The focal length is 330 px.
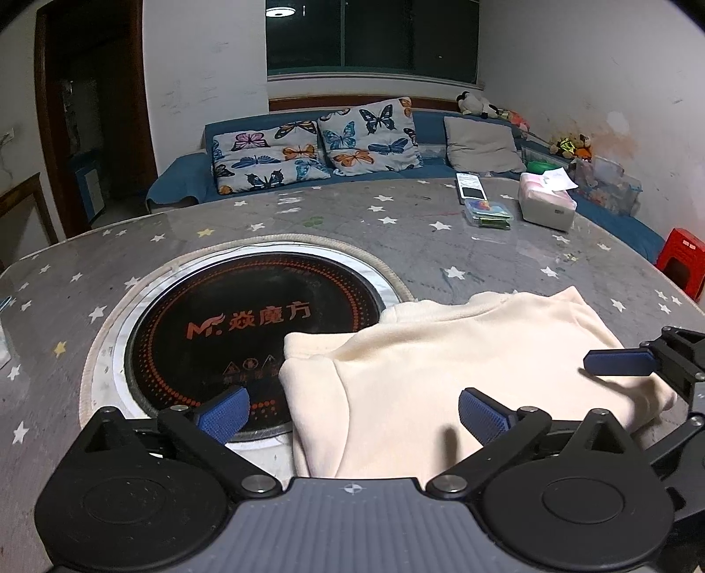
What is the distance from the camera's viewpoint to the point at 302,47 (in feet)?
6.59

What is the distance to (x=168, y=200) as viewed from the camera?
1099 millimetres

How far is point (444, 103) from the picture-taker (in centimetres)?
215.6

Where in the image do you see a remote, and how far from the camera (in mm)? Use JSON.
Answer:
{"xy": [469, 185], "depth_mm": 538}

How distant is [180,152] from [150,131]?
26.9 cm

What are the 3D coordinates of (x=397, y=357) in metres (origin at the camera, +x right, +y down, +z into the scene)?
(0.028, 0.031, 0.210)

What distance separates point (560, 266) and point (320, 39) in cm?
278.5

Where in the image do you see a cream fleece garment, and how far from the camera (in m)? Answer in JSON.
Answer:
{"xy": [463, 366], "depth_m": 0.203}

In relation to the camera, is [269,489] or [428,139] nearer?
[269,489]

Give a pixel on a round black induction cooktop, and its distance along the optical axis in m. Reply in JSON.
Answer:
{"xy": [247, 335], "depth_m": 0.260}

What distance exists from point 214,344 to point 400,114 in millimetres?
2005

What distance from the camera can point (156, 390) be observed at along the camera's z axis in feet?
0.69

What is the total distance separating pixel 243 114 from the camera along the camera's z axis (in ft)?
5.54

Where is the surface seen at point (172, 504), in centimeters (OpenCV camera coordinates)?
(-3.4, 3.7, 4.7)

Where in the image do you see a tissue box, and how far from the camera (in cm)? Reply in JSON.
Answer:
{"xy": [549, 203], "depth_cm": 41.9}

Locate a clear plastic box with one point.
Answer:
[487,214]

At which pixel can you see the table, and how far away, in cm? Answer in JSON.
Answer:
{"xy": [397, 238], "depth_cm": 38.8}

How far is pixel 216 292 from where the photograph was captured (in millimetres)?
309

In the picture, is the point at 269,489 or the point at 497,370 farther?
the point at 497,370

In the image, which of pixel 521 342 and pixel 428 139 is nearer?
pixel 521 342

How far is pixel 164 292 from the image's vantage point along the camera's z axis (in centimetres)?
30.9

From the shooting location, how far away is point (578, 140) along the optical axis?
5.549 feet

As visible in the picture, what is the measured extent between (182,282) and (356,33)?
9.455 feet
